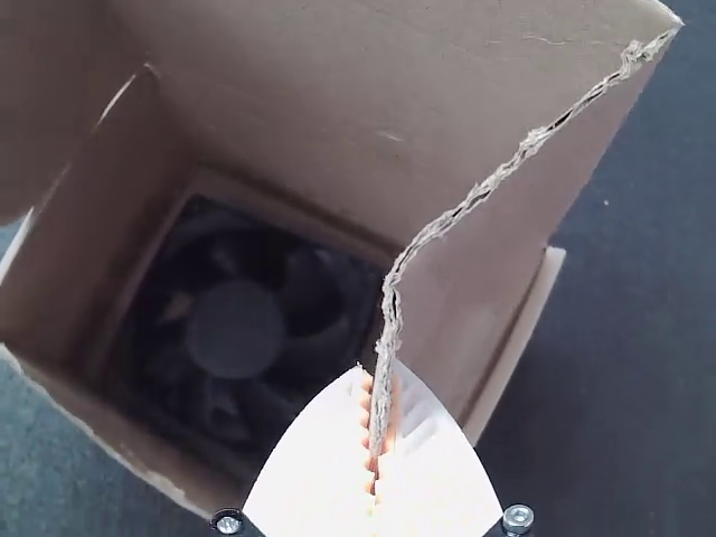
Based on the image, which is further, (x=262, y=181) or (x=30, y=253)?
(x=262, y=181)

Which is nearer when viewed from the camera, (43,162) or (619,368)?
(43,162)

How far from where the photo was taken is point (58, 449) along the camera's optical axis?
258mm

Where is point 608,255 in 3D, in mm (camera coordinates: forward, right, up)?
(289, 121, 13)

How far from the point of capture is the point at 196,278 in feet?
0.920

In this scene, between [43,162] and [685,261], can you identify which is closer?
[43,162]

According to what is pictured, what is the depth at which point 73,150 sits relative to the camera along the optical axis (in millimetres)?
208

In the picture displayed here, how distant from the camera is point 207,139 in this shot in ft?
0.874

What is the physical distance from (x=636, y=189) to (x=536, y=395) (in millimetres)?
126

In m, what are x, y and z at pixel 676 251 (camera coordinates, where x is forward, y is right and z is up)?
(0.290, 0.165, 0.016)

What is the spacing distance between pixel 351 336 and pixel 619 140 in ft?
0.600

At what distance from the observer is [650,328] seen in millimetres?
278

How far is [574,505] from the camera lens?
0.254 meters

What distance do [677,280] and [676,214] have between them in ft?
0.126

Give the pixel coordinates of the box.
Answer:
(337,112)

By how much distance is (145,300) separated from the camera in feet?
0.911

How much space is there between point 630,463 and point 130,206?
263mm

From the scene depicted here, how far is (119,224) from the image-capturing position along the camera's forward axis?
0.847 feet
